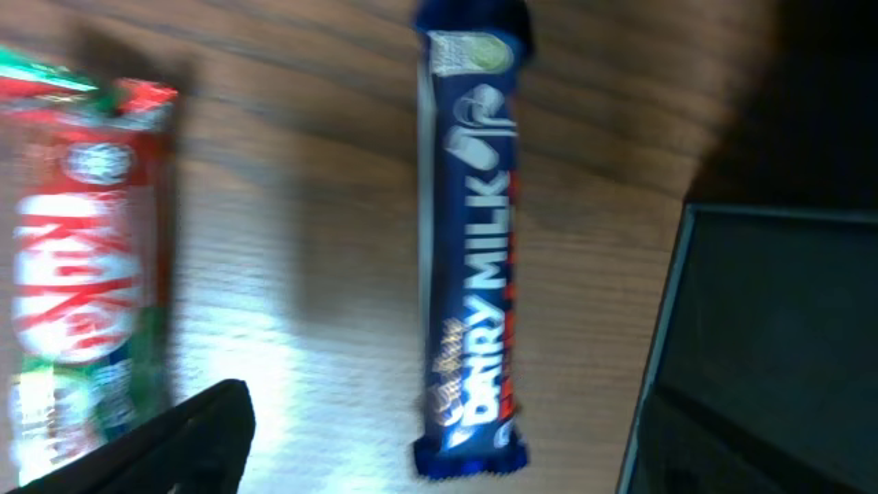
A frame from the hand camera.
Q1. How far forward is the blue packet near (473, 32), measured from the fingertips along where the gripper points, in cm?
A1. about 5.4 centimetres

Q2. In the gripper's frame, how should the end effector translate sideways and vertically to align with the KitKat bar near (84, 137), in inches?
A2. left: 3.2 inches, up: 2.0 inches

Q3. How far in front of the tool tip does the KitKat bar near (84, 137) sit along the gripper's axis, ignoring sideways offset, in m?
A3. about 0.031 metres

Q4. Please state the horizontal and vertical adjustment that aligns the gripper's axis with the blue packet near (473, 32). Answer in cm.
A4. right: 0.9 centimetres, up: 7.2 centimetres

